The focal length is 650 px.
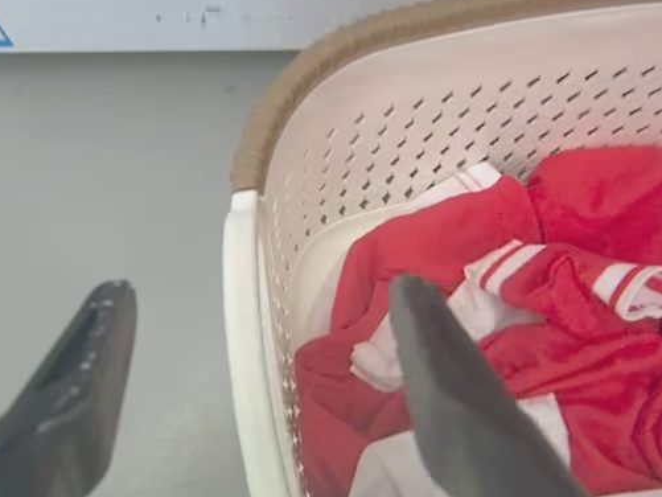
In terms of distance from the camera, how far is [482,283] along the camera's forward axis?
31.4cm

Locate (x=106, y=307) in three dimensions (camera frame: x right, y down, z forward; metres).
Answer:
(-0.035, 0.009, 0.098)

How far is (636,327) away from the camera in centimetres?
29.5

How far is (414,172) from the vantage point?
33.9 cm

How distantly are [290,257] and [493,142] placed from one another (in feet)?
0.397

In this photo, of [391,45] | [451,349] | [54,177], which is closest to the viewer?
[451,349]

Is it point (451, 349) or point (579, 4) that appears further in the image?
point (579, 4)

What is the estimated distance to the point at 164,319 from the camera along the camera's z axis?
1.125ft

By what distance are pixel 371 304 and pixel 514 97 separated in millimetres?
121

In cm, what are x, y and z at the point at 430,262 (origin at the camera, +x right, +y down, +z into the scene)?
(5.1, 0.7, 33.4)

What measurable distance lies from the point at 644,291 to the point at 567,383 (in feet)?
0.170

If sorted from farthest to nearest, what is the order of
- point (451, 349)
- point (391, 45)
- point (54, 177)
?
point (54, 177)
point (391, 45)
point (451, 349)

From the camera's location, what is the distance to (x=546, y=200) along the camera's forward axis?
341mm

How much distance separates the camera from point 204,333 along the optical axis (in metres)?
0.340

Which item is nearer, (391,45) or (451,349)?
(451,349)

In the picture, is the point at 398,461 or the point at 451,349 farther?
the point at 398,461

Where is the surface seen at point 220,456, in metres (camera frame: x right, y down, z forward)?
(-0.056, 0.106, 0.327)

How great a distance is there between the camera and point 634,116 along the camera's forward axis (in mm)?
331

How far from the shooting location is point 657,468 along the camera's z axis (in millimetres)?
281

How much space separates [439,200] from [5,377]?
0.247m

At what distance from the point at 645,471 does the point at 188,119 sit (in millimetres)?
290

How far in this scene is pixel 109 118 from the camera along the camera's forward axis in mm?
369

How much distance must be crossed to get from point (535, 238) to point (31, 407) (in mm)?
295
